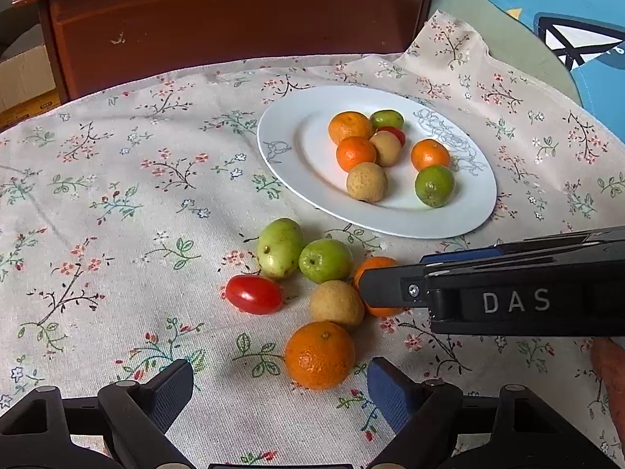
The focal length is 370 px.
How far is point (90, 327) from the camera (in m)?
0.186
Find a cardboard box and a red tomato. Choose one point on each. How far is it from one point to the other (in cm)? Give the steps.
Cardboard box: pixel (14, 90), depth ≈ 34.1 cm
Red tomato: pixel (255, 295), depth ≈ 19.0 cm
Offset in the image plane ≈ 42.4 cm
Depth offset = 34.1 − 19.0 = 15.1 cm
Total distance = √(offset in the image plane² + depth offset²) = √(42.4² + 15.1²) = 45.0 cm
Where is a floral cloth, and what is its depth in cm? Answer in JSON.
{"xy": [101, 228], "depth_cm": 22.9}
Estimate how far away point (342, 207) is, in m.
0.233
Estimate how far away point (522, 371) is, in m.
0.183
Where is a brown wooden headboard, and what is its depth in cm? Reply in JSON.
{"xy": [123, 15], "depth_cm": 25.9}
